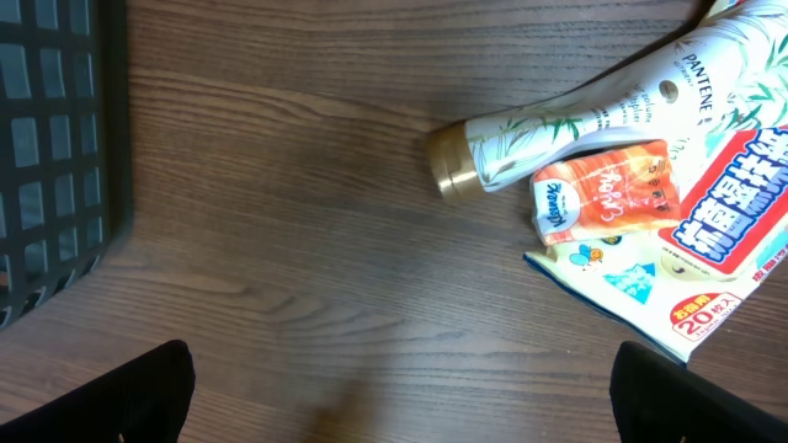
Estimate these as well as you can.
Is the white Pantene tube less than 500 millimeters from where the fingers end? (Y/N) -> Y
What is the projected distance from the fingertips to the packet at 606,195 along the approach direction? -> 146 millimeters
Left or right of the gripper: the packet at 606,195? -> right
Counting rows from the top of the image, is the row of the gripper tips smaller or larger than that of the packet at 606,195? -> larger
